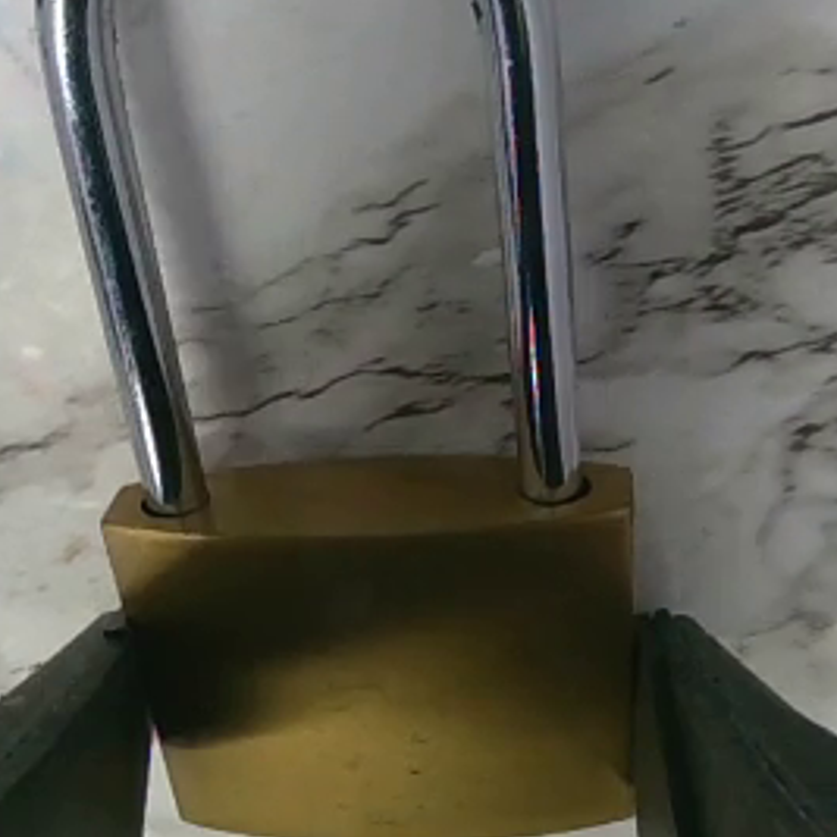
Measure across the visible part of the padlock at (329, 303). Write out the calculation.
Actual size ≈ 4.7 cm
Opposite edges: (107, 333), (567, 273)
Size in the image = √((567 - 107)² + (333 - 273)²) = 464 px
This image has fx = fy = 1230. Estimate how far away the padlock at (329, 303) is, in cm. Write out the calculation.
Depth = focal length · actual size / size in the image = 1230 · 4.7 / 464 = 12.5 cm
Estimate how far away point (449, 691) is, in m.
0.136
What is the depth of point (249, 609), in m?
0.132
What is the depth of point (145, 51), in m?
0.118
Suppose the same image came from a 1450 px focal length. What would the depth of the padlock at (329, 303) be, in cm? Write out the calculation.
Depth = focal length · actual size / size in the image = 1450 · 4.7 / 464 = 14.7 cm
